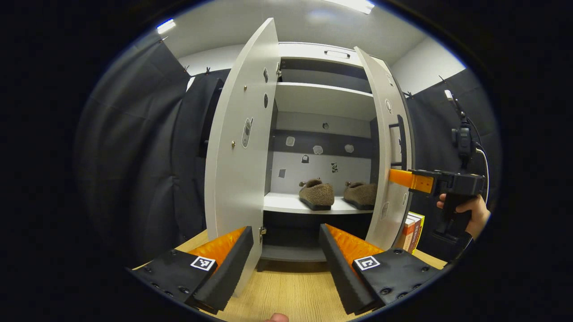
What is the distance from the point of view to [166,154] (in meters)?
0.73

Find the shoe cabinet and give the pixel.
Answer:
(322,100)

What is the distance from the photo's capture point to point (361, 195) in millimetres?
400

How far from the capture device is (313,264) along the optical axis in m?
0.48

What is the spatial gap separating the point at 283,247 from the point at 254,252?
23.7cm

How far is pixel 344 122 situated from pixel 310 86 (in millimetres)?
312

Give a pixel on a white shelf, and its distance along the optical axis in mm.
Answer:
(286, 205), 452 mm

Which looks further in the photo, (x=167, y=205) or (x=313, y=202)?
(x=167, y=205)

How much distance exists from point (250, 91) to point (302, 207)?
1.272ft

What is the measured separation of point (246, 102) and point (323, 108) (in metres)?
0.51

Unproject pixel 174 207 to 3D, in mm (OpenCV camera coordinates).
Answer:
(-817, 369, 775)

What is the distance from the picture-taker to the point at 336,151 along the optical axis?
0.67 meters

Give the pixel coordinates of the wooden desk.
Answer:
(291, 290)

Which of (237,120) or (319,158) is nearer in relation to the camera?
(237,120)

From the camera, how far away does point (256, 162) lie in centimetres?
31.8

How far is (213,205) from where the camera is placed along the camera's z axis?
14.6cm

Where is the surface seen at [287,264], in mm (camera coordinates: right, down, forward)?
(11, 504, 484)

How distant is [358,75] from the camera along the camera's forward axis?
0.47 m

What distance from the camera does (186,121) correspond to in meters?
0.80

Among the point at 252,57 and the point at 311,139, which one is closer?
the point at 252,57
